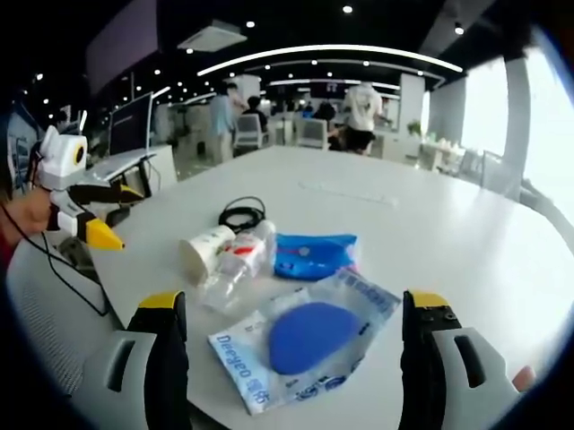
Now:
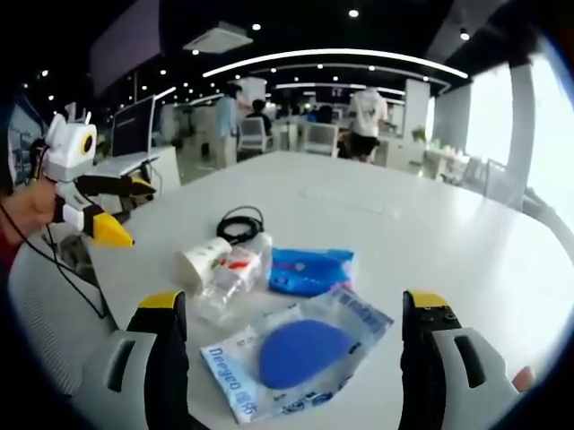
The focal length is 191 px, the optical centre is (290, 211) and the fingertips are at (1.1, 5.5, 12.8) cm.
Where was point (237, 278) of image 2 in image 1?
[242, 263]
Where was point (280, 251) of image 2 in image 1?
[284, 236]
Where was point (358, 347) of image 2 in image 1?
[367, 327]
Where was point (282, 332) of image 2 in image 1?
[291, 316]
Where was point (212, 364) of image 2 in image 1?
[220, 351]
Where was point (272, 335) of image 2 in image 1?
[280, 319]
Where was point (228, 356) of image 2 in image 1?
[236, 343]
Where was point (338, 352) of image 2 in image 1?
[348, 334]
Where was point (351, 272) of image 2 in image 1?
[355, 256]
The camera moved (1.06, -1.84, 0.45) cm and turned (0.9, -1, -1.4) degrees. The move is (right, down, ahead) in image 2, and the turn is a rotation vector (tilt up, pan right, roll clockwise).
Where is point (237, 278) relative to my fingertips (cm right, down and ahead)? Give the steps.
In image 1: (242, 263)
Lens distortion: too large to triangulate
Depth by eye ≈ 23.7 cm
Right of the camera ≈ -7.1 cm
Down from the camera ≈ 9.0 cm
Offset = (right, down, depth) - fingertips = (-7.1, 9.0, 23.7) - (1.1, 5.5, 12.8) = (-8.2, 3.5, 10.9) cm
Between the fingers? no
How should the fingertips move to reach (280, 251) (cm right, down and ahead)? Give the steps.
In image 1: (284, 236)
Lens distortion: small
With the camera's turn undone = (284, 236) rotated by (-0.9, 1, 1.4) degrees = (287, 239)
Disparity in y = 239 - 251 = -12 px
Pixels from centre = 239 - 211 = 28 px
Depth = (focal length × move down - pixels from centre × move ahead) / disparity = (191 × (-1.84) - 28 × 0.45) / (-12) = (-351.44 - 12.6) / (-12) = -364.04 / (-12) = 30.3 cm
Right of the camera ≈ -1.7 cm
Down from the camera ≈ 6.5 cm
Offset = (right, down, depth) - fingertips = (-1.7, 6.5, 30.3) - (1.1, 5.5, 12.8) = (-2.8, 1.0, 17.5) cm
Between the fingers? no
